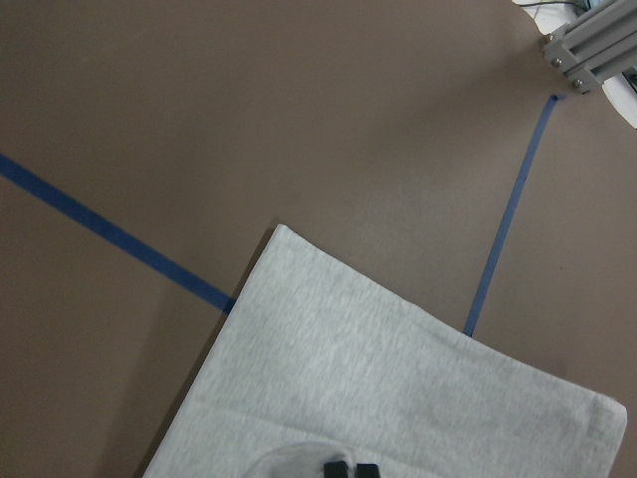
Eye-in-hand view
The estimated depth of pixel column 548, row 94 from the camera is 0.465 m.
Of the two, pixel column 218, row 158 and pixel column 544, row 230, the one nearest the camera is pixel column 218, row 158.
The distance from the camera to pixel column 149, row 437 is 0.262 m.
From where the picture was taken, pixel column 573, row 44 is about 0.442 m away.
